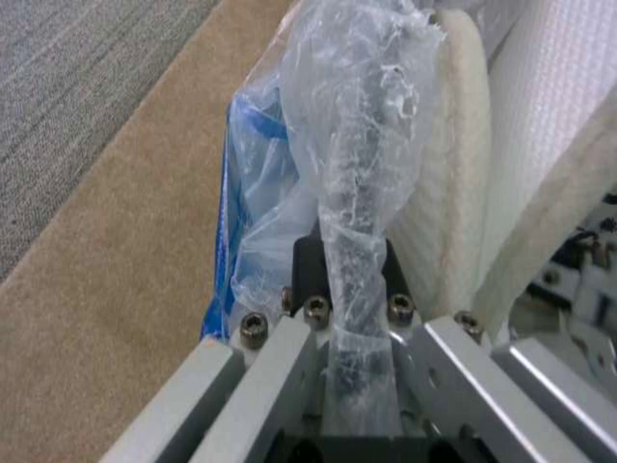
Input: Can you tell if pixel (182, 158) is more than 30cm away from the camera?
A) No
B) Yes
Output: B
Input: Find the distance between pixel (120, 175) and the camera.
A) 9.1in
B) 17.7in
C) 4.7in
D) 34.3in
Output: B
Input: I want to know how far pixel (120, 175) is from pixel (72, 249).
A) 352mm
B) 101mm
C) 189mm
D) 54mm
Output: B
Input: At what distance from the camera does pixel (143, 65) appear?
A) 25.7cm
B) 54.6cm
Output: B
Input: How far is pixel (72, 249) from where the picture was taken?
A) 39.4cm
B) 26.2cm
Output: A
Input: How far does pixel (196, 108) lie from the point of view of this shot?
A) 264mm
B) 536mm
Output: B
